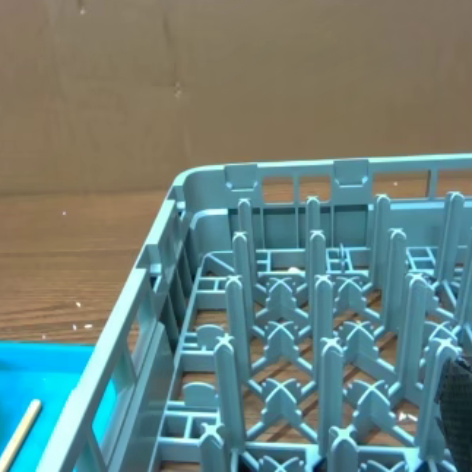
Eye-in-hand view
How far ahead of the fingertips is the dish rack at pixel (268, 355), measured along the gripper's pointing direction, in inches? 7.2
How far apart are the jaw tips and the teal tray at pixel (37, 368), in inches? 12.1
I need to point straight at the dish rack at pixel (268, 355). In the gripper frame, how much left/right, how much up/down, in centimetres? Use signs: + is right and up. [3.4, -15.8]
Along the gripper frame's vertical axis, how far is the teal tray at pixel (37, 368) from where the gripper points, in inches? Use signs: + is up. -7.4
